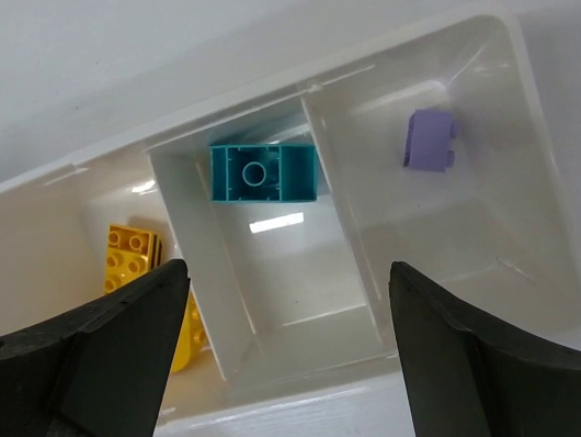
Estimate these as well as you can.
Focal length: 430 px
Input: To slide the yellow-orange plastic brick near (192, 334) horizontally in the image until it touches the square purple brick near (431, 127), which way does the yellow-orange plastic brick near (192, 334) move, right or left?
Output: right
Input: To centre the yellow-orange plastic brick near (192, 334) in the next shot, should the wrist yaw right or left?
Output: left
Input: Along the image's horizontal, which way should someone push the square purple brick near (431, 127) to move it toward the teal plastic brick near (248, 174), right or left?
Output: left
